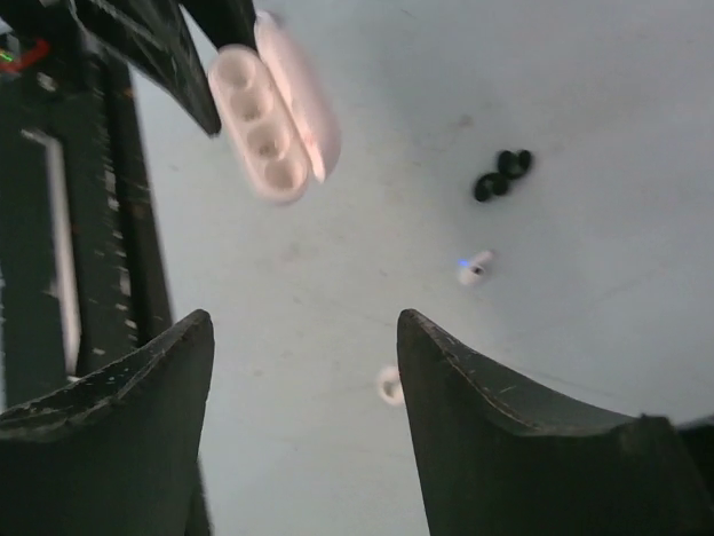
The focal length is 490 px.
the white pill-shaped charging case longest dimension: 0.061 metres
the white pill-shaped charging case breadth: 0.040 metres
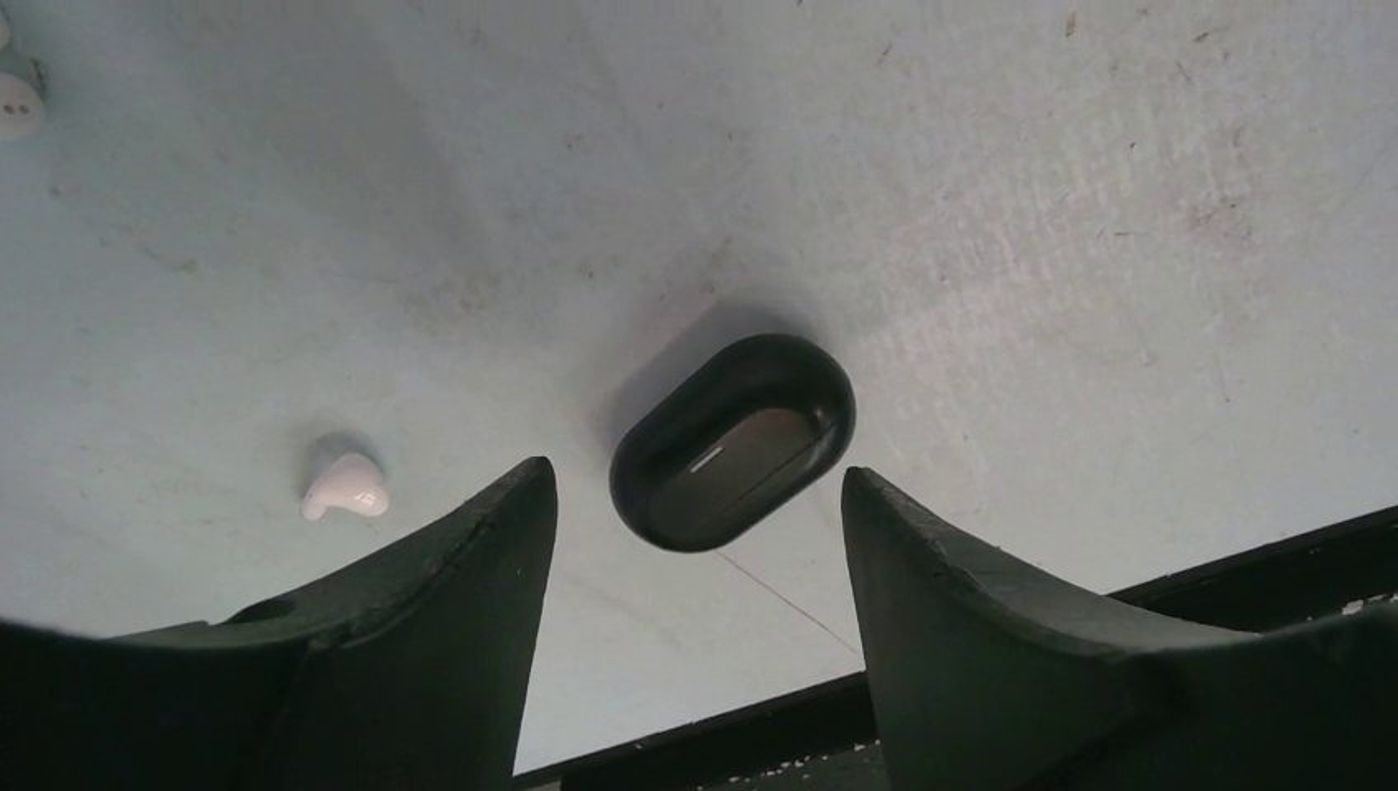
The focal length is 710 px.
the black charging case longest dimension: 0.064 metres
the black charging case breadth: 0.038 metres
